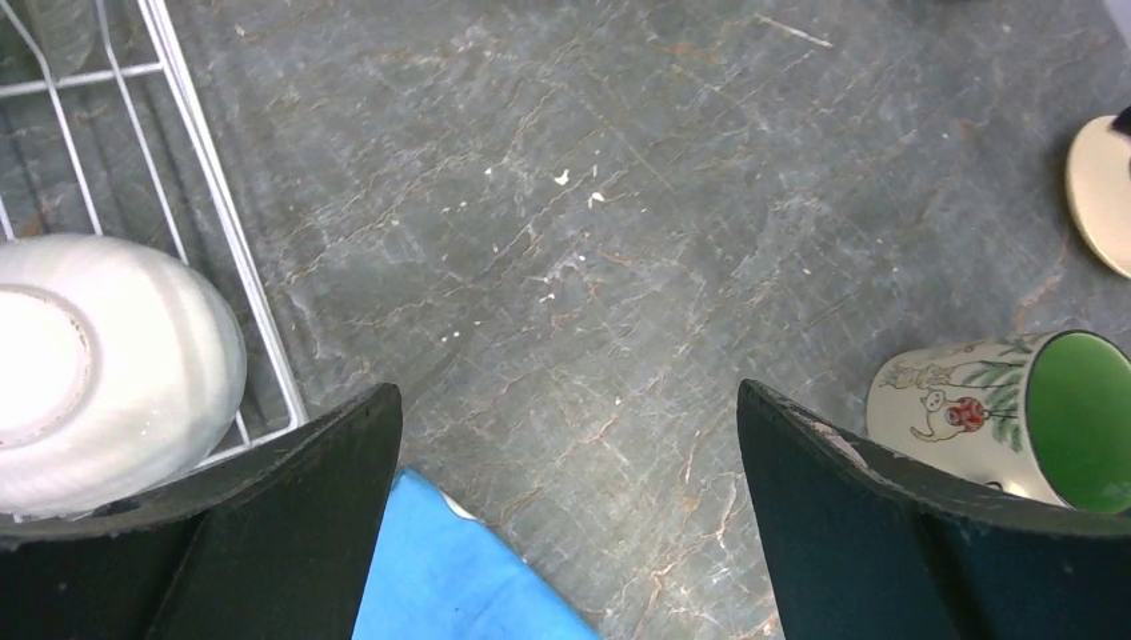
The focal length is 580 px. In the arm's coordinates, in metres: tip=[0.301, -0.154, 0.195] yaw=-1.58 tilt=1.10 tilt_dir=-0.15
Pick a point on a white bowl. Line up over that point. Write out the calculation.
White bowl: pixel (123, 356)
Going straight down, the gripper lands at: (483, 419)
Offset right in the picture ~ -0.142 m
Offset up in the picture ~ 0.020 m
Picture right, in the arm's axes = (cos(yaw), sin(yaw)) = (cos(-1.58), sin(-1.58)) = (-0.009, -1.000)
Picture up, in the arm's axes = (-sin(yaw), cos(yaw)) = (1.000, -0.009)
Move = offset right * picture right + offset up * picture up = -0.142 * (-0.009, -1.000) + 0.020 * (1.000, -0.009) = (0.021, 0.142) m
Goal = tip + move = (0.301, -0.154) + (0.021, 0.142) = (0.322, -0.012) m
Distance to move = sqrt(0.021**2 + 0.142**2) = 0.144 m
Lined up to begin with (within 0.02 m)? 0.144 >= 0.02, so no
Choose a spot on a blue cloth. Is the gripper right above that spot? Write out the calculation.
Blue cloth: pixel (454, 587)
Going straight down, the gripper lands at: (483, 419)
Offset right in the picture ~ -0.014 m
Offset up in the picture ~ -0.085 m
Picture right, in the arm's axes = (cos(yaw), sin(yaw)) = (cos(-1.58), sin(-1.58)) = (-0.009, -1.000)
Picture up, in the arm's axes = (-sin(yaw), cos(yaw)) = (1.000, -0.009)
Move = offset right * picture right + offset up * picture up = -0.014 * (-0.009, -1.000) + (-0.085) * (1.000, -0.009) = (-0.085, 0.015) m
Goal = tip + move = (0.301, -0.154) + (-0.085, 0.015) = (0.216, -0.139) m
Distance to move = sqrt((-0.085)**2 + 0.015**2) = 0.086 m
Lined up (within 0.02 m)? 0.086 >= 0.02, so no
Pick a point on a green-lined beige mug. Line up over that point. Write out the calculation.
Green-lined beige mug: pixel (1003, 410)
Going straight down, the gripper lands at: (483, 419)
Offset right in the picture ~ 0.265 m
Offset up in the picture ~ 0.001 m
Picture right, in the arm's axes = (cos(yaw), sin(yaw)) = (cos(-1.58), sin(-1.58)) = (-0.009, -1.000)
Picture up, in the arm's axes = (-sin(yaw), cos(yaw)) = (1.000, -0.009)
Move = offset right * picture right + offset up * picture up = 0.265 * (-0.009, -1.000) + 0.001 * (1.000, -0.009) = (-0.001, -0.265) m
Goal = tip + move = (0.301, -0.154) + (-0.001, -0.265) = (0.300, -0.419) m
Distance to move = sqrt((-0.001)**2 + (-0.265)**2) = 0.265 m
Lined up to begin with (within 0.02 m)? 0.265 >= 0.02, so no
